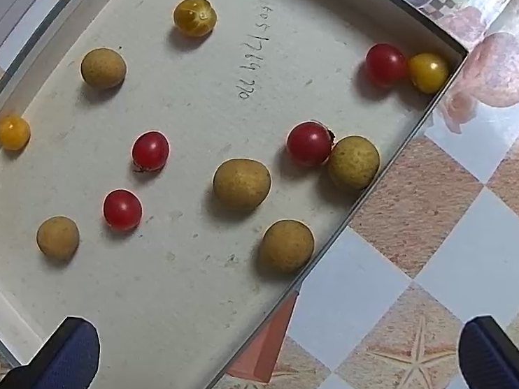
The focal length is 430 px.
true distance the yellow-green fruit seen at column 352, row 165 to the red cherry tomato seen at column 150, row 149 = 4.1 inches.
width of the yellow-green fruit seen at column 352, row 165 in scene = 0.9 inches.
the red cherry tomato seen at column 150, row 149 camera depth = 8.6 inches.
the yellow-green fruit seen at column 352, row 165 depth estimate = 7.9 inches.
